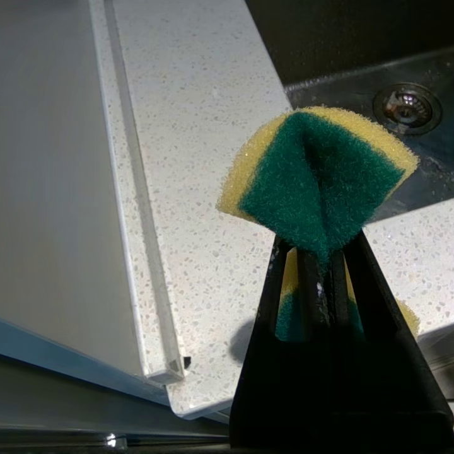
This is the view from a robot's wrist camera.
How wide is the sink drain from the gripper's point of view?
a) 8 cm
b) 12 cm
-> b
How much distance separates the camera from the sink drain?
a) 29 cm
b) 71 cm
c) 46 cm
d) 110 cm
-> b
